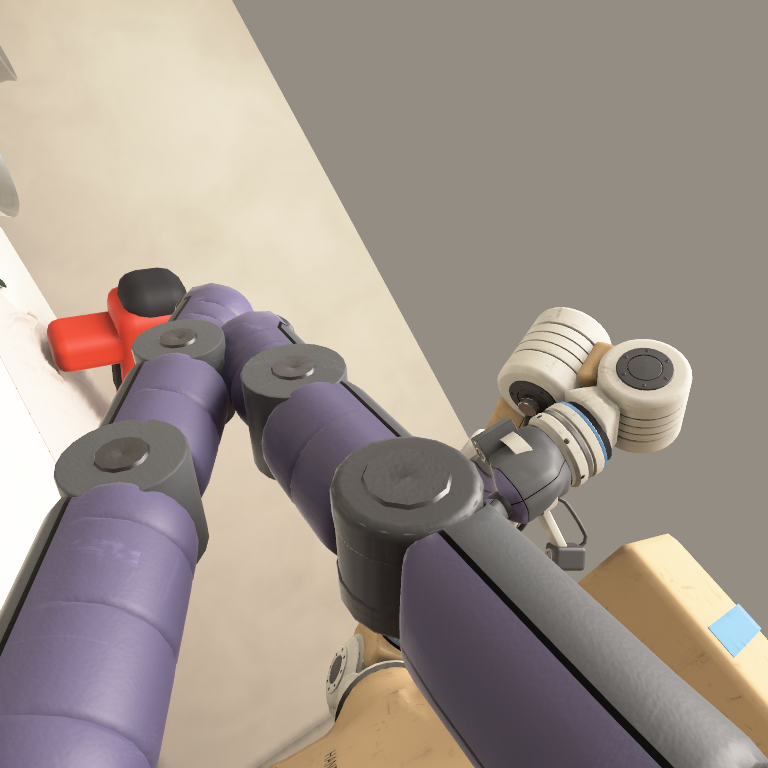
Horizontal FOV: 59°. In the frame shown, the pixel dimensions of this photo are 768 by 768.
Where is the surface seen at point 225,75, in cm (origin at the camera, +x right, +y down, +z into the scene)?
(-66.5, -129.5, 283.7)

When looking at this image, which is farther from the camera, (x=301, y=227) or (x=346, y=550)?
(x=301, y=227)

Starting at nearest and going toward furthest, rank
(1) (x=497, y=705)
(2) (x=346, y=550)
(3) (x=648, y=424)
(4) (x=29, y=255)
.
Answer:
(1) (x=497, y=705) < (2) (x=346, y=550) < (3) (x=648, y=424) < (4) (x=29, y=255)

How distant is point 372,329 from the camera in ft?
9.82

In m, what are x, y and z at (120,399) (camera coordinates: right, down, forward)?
(-0.041, 0.002, 0.105)

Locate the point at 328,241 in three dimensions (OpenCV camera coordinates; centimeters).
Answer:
(-24.2, -62.1, 294.5)

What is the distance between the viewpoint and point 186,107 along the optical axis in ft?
9.19

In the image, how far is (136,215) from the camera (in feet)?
9.06

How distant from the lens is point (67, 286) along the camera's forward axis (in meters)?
2.71

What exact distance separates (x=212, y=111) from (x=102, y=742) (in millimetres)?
3082

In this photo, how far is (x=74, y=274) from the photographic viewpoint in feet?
8.89

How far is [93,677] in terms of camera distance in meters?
0.06

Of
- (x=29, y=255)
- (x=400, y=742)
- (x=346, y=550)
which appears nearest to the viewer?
(x=346, y=550)

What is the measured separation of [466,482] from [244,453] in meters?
2.87

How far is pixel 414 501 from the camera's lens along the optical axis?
0.08 metres

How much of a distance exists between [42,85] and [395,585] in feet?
10.38

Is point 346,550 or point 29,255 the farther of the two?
point 29,255

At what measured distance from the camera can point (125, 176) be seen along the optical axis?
2.75m

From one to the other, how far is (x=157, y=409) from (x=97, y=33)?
10.433 ft

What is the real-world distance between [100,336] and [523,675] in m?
1.62

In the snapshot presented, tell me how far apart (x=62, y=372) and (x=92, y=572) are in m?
1.69

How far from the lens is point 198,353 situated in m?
0.12

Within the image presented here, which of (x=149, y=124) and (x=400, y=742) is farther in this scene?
(x=149, y=124)
